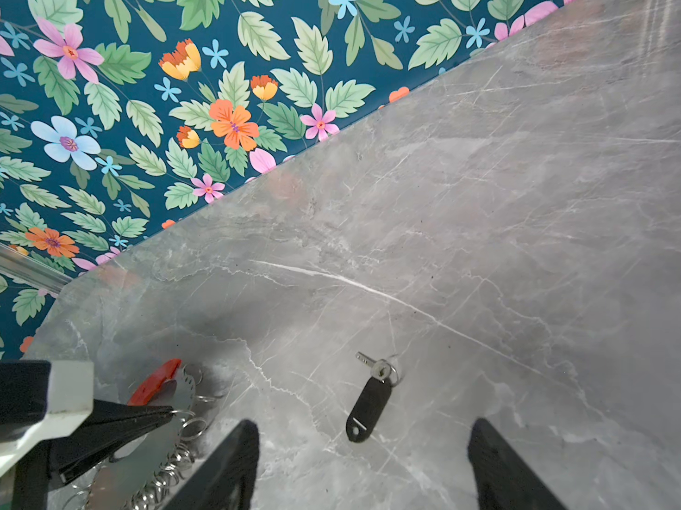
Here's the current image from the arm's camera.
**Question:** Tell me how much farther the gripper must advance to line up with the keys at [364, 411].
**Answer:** Around 99 millimeters.

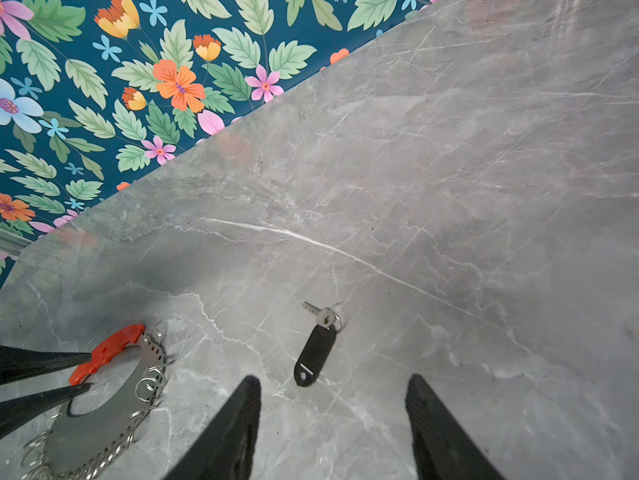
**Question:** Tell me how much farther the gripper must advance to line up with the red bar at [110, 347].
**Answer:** Around 173 millimeters.

